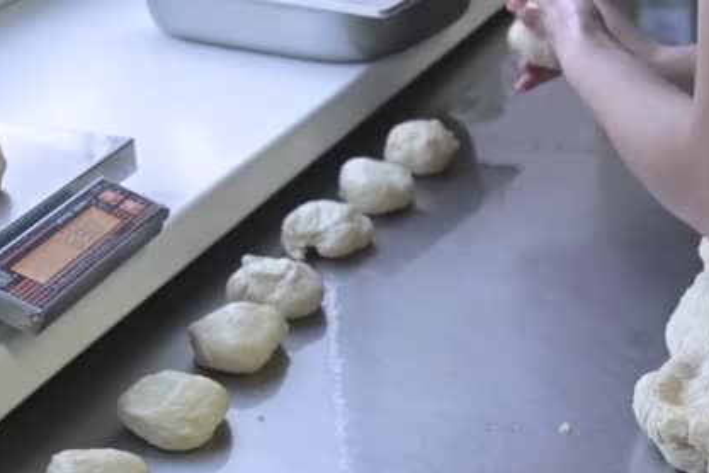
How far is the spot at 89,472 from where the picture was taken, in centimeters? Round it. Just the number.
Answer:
144
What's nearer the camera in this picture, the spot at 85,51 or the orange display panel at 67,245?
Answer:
orange display panel at 67,245
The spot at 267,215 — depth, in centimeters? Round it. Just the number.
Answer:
185
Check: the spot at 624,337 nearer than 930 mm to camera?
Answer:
no
